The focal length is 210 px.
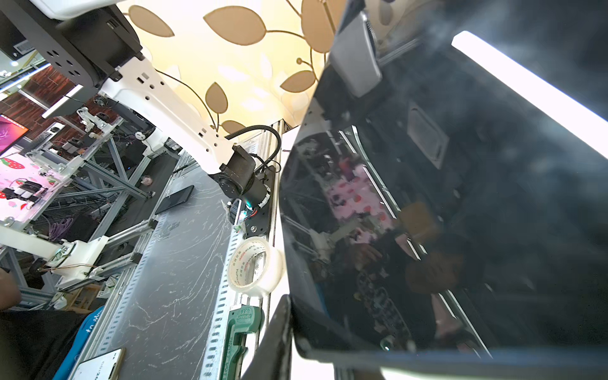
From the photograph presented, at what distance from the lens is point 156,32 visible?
0.54 meters

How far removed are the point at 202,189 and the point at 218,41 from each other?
1.368ft

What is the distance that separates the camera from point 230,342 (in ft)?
1.15

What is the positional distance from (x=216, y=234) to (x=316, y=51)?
53.2 centimetres

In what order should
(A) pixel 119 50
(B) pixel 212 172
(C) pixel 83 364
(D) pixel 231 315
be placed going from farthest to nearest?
(C) pixel 83 364
(B) pixel 212 172
(D) pixel 231 315
(A) pixel 119 50

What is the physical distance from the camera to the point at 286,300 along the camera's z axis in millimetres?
85

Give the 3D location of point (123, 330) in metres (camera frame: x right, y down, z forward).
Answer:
(-0.455, 0.330, 0.515)

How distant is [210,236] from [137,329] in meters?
0.24

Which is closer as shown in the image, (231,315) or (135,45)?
(135,45)

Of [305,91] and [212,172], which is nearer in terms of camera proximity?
[212,172]

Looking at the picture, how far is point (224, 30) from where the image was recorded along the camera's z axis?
1.778 ft

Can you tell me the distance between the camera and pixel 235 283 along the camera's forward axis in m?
0.38

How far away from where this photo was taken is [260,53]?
22.93 inches

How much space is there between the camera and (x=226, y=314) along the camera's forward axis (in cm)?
39.9

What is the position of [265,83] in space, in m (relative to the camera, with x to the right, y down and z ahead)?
(-0.137, -0.286, 0.641)

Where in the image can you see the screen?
(460,203)

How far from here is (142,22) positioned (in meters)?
0.53

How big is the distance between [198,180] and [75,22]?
55.4 centimetres
